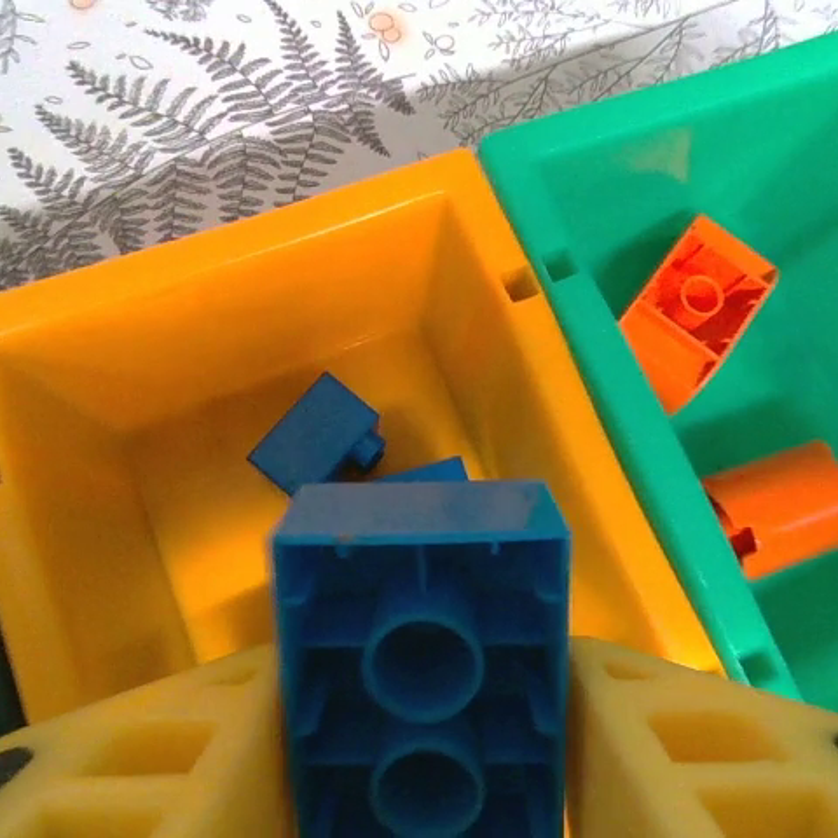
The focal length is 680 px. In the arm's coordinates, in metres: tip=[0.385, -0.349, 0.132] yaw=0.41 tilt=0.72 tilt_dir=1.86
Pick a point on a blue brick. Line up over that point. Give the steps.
Blue brick: pixel (423, 655)
Going straight down, the gripper lands at: (431, 668)
Error right in the image: about -0.002 m
Error up in the image: about 0.003 m
Image right, in the arm's axes = (cos(yaw), sin(yaw)) = (cos(0.41), sin(0.41)) = (0.917, 0.399)
Image up, in the arm's axes = (-sin(yaw), cos(yaw)) = (-0.399, 0.917)
Move = error right * image right + error up * image up = -0.002 * (0.917, 0.399) + 0.003 * (-0.399, 0.917) = (-0.003, 0.002) m
Goal = tip + move = (0.385, -0.349) + (-0.003, 0.002) = (0.382, -0.347) m
Distance to move = sqrt((-0.003)^2 + 0.002^2) = 0.004 m
Lined up before the move (within 0.02 m)? 0.004 < 0.02, so yes
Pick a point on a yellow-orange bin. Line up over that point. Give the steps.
Yellow-orange bin: pixel (219, 299)
Going straight down, the gripper lands at: (431, 668)
Error right in the image: about -0.041 m
Error up in the image: about 0.073 m
Image right, in the arm's axes = (cos(yaw), sin(yaw)) = (cos(0.41), sin(0.41)) = (0.917, 0.399)
Image up, in the arm's axes = (-sin(yaw), cos(yaw)) = (-0.399, 0.917)
Move = error right * image right + error up * image up = -0.041 * (0.917, 0.399) + 0.073 * (-0.399, 0.917) = (-0.067, 0.051) m
Goal = tip + move = (0.385, -0.349) + (-0.067, 0.051) = (0.318, -0.298) m
Distance to move = sqrt((-0.067)^2 + 0.051^2) = 0.084 m
Lined up before the move (within 0.02 m)? 0.084 >= 0.02, so no
